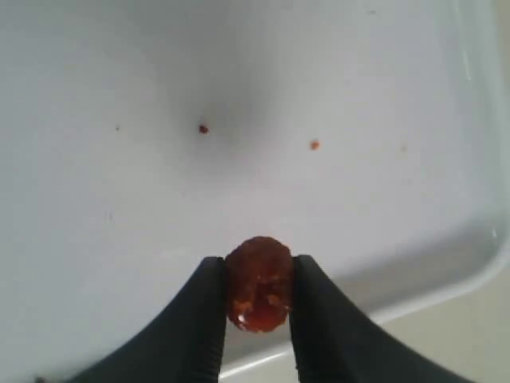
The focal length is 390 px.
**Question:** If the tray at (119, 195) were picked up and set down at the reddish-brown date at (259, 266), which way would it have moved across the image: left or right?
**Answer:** right

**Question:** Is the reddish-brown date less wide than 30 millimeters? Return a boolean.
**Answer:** true

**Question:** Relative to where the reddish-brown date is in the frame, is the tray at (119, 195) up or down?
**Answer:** up

